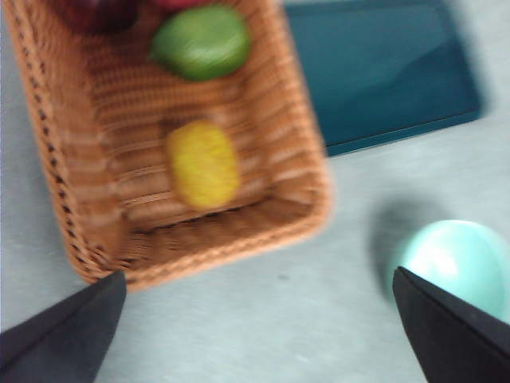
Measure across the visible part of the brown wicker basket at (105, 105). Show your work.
Physical size ~ 19.8 cm
Edge pixels: (40, 152), (303, 87)
Size in the image = sqrt((303 - 40)**2 + (152 - 87)**2) = 271 px
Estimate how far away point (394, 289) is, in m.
0.12
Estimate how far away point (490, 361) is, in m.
0.08
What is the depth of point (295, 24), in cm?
37.0
